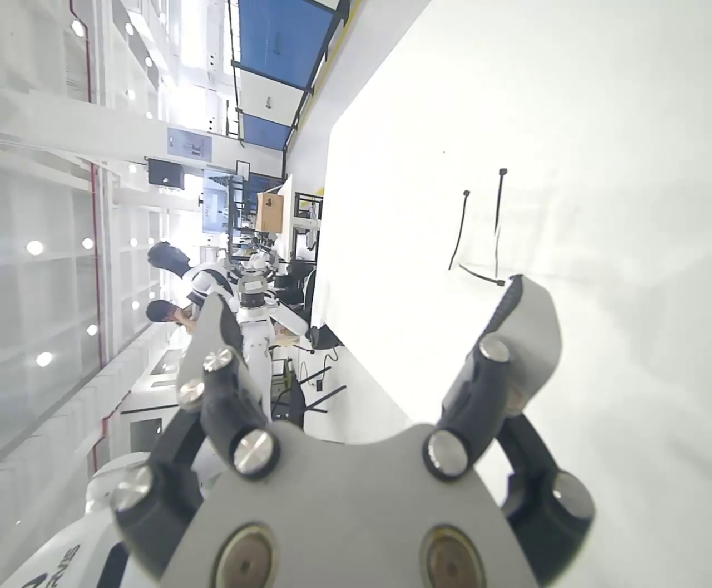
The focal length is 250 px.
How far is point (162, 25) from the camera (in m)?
4.254
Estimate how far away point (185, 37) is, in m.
4.125
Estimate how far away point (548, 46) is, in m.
0.206
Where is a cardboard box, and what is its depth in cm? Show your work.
Pixel: (270, 205)
Endpoints: (268, 231), (271, 192)
Apparent size = √((271 - 268)² + (231 - 192)²) = 39 px
True size ≈ 28.9 cm
Depth = focal length × true size / apparent size = 250 × 28.9 / 39 = 185.3 cm
